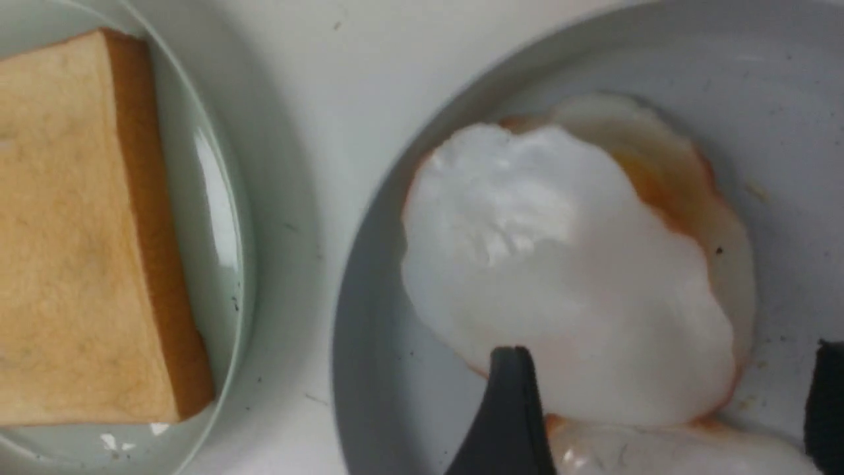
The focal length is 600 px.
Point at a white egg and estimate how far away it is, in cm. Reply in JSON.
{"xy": [578, 261], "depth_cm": 14.1}
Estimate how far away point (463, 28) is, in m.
0.173
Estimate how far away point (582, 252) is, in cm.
14.0
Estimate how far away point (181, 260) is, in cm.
19.9
